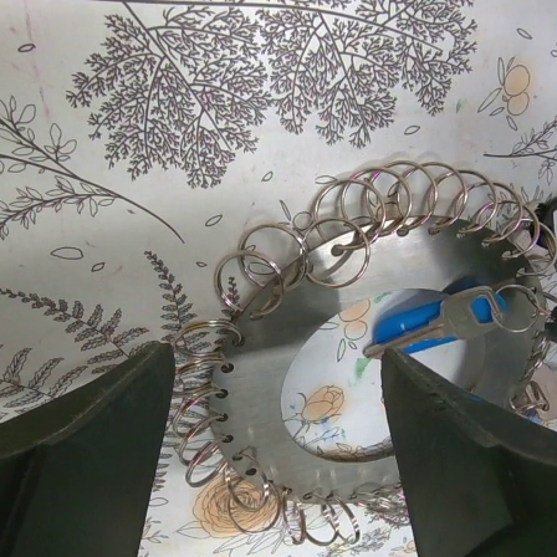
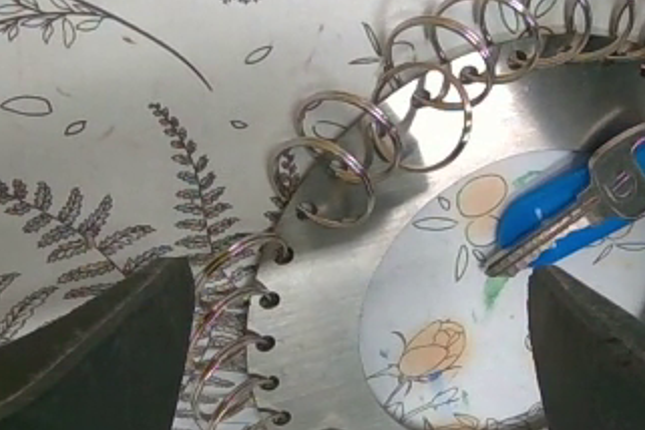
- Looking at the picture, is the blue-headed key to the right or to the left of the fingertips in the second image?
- right
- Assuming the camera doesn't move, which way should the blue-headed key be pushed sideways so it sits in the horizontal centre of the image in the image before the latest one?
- left
